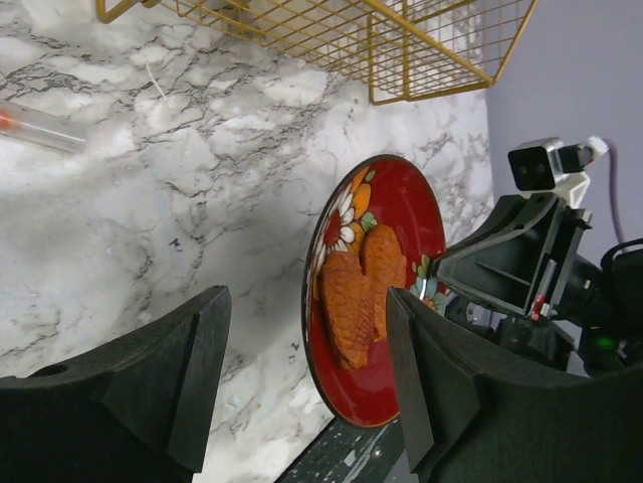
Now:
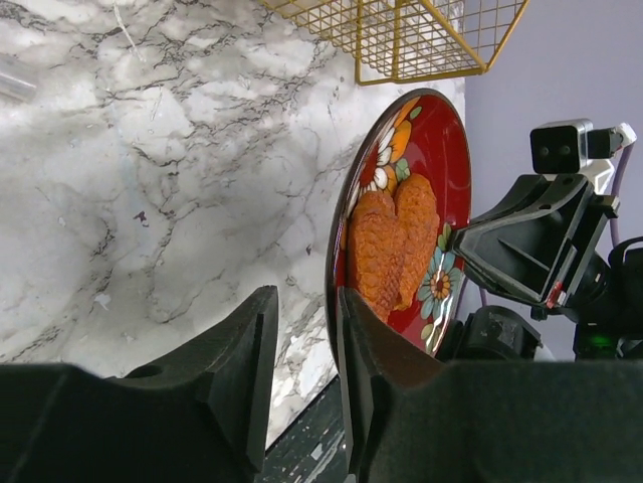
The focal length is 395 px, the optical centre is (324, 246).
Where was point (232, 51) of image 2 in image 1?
[250, 89]
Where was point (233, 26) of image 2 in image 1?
[250, 66]
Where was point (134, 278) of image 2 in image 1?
[171, 297]
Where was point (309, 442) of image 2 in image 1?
[342, 448]
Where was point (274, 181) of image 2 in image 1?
[295, 202]
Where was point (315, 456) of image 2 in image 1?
[348, 462]
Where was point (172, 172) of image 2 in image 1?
[200, 201]
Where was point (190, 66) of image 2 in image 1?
[213, 107]
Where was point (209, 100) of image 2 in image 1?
[231, 134]
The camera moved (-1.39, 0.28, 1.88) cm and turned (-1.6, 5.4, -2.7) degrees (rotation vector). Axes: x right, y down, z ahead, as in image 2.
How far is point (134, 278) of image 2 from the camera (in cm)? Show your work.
Same point in image 1: (171, 297)
Lens distortion: small
Without the rotation = (171, 297) rotated by (1.6, -5.4, 2.7) degrees = (125, 279)
Shift in x = 125 - 134 = -9 px, too small to triangulate
Depth ≈ 21.2 cm
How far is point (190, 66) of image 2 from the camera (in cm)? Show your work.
Same point in image 1: (213, 107)
Lens distortion: small
Without the rotation = (213, 107) rotated by (1.6, -5.4, 2.7) degrees = (178, 84)
Shift in y = 84 - 66 = 18 px
Pixels from centre = 84 - 246 = -162 px
Depth = (focal length · move down - pixels from centre · move ahead) / shift = (395 · 0.28 - (-162) · 1.88) / 18 = (110.6 - (-304.56)) / 18 = 415.16 / 18 = 23.1 cm
